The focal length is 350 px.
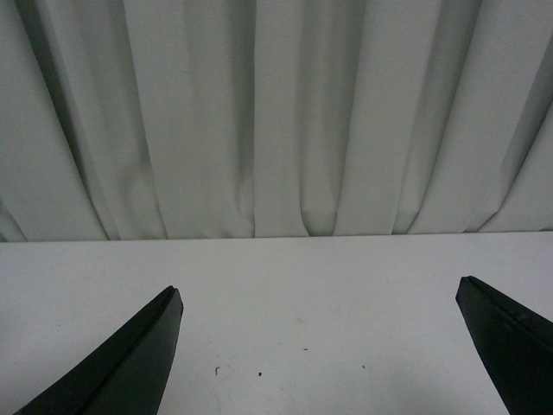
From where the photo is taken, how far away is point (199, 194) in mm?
518

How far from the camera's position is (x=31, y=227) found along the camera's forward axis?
56.4 centimetres

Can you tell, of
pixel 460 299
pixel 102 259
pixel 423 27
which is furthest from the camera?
pixel 102 259

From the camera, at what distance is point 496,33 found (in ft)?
1.245

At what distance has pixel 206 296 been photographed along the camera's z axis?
0.469m

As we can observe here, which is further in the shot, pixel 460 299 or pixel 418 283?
pixel 418 283

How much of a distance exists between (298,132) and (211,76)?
0.130 m

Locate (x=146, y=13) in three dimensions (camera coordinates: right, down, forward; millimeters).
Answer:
(-139, -211, 362)

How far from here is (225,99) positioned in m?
0.431

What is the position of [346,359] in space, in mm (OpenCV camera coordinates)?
(78, 164, 382)

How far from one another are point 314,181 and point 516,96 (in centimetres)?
27.4

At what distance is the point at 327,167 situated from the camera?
0.499 meters

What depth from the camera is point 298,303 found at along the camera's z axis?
457 millimetres

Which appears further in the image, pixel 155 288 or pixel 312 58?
pixel 155 288

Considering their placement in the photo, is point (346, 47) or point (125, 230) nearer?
point (346, 47)

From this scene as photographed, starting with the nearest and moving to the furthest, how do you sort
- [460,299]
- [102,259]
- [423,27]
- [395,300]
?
[460,299] → [423,27] → [395,300] → [102,259]

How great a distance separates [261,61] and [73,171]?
315mm

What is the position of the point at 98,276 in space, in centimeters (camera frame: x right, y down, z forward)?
(-26.4, 9.6, 50.7)

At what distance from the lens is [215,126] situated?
449 mm

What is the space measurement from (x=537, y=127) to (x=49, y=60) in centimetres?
64.3

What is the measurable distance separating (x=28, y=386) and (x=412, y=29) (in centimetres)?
56.6

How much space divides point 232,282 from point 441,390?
284mm

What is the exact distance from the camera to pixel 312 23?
1.275ft
